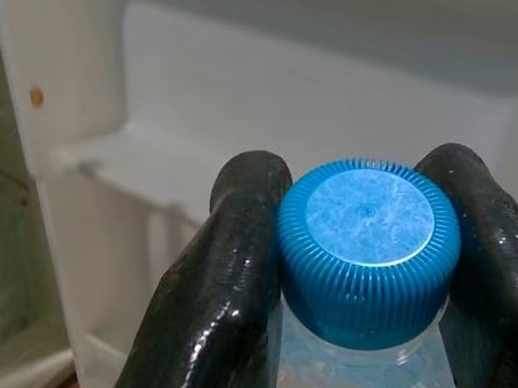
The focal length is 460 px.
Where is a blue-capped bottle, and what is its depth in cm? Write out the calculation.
Pixel: (370, 233)
Opposite edges: (283, 293), (446, 293)
Size in pixels = 446 - 283 = 163 px
Real size ≈ 2.5 cm
Distance from the camera = focal length · real size / size in pixels = 460 · 2.5 / 163 = 7.1 cm
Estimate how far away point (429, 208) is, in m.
0.074
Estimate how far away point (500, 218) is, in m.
0.071
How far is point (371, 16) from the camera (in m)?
0.260
